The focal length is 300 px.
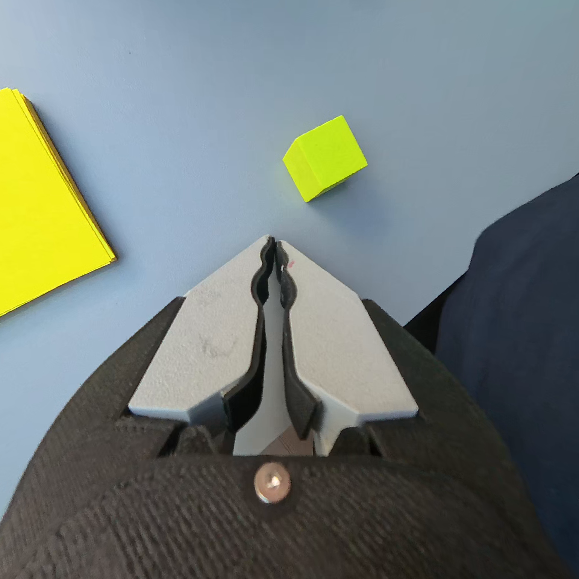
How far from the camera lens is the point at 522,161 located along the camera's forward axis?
0.635 ft

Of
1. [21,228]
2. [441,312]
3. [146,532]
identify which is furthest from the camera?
[441,312]

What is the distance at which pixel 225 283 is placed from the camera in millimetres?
101

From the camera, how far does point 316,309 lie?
0.092 m

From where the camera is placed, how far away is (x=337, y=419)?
0.069m

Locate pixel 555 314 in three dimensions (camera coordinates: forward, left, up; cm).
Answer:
(14.2, -11.8, -1.0)

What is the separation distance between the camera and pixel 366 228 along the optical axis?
0.167m

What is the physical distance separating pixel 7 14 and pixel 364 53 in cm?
17.0

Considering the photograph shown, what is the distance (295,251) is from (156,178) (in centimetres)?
7.7

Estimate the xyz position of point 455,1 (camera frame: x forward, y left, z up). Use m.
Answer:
(0.176, -0.099, 0.174)

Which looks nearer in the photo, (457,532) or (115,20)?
(457,532)

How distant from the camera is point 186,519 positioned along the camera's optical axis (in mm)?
47

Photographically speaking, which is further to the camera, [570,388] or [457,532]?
[570,388]

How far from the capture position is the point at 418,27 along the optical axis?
0.559 ft

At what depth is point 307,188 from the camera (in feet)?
0.479

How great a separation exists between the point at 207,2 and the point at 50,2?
70 mm

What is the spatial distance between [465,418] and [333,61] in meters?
0.177

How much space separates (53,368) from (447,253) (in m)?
0.210

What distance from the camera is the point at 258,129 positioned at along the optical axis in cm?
14.9

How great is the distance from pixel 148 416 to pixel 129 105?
0.139 meters

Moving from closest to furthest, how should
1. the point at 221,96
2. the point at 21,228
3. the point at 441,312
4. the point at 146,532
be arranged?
the point at 146,532
the point at 21,228
the point at 221,96
the point at 441,312

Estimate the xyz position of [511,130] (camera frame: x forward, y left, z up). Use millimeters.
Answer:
(190, -138, 101)
